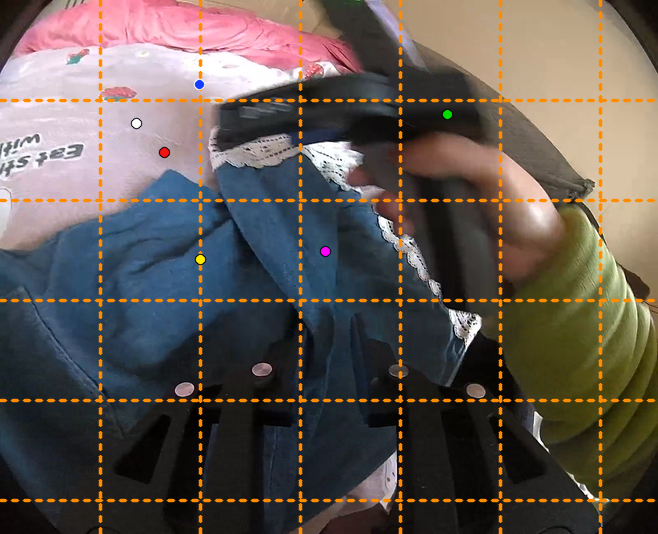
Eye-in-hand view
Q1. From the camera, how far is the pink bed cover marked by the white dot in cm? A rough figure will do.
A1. 18 centimeters.

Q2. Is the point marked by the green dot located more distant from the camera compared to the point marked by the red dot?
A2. No.

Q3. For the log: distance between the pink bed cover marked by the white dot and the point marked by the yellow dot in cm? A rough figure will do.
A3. 20 centimeters.

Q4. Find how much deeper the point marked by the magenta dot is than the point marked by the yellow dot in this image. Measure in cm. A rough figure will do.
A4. 6 centimeters.

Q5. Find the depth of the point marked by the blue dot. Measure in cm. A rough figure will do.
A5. 30 centimeters.

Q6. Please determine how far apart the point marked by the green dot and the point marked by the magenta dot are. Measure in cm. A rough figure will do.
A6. 12 centimeters.

